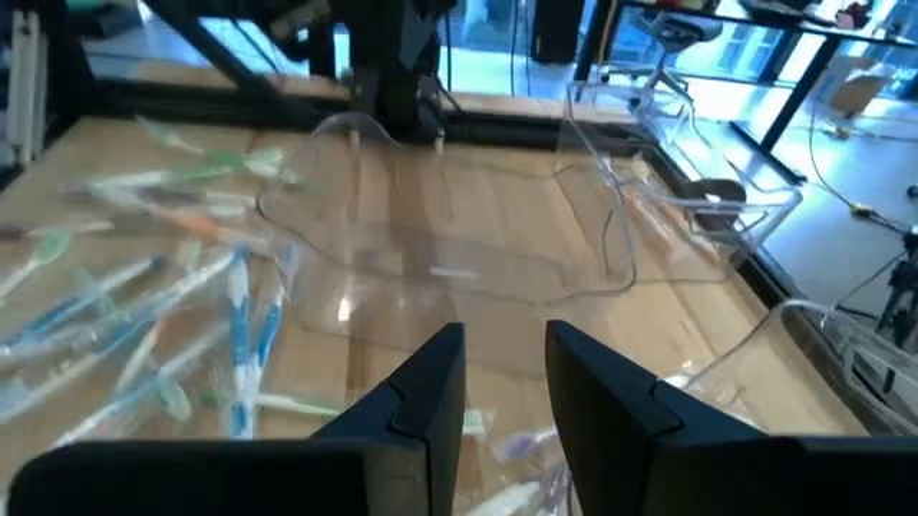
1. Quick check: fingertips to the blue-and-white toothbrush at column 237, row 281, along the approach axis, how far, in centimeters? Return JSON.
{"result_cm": 22.1}
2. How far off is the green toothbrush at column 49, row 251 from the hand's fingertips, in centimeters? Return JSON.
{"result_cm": 42.4}
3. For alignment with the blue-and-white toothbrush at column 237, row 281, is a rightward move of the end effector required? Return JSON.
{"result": false}
